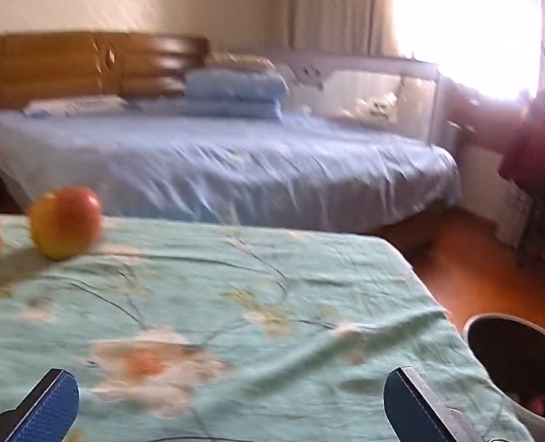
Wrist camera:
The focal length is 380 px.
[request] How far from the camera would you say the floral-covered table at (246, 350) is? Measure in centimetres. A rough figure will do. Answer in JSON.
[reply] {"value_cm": 29}
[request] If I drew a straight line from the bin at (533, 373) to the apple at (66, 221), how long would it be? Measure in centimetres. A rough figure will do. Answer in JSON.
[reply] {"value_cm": 63}
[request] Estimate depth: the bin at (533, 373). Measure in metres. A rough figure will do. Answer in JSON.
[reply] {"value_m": 0.40}
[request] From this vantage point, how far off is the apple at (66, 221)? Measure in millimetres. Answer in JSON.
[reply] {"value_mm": 371}
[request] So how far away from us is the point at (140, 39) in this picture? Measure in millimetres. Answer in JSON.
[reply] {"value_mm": 2377}
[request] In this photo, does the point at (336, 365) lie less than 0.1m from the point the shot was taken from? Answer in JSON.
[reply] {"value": false}
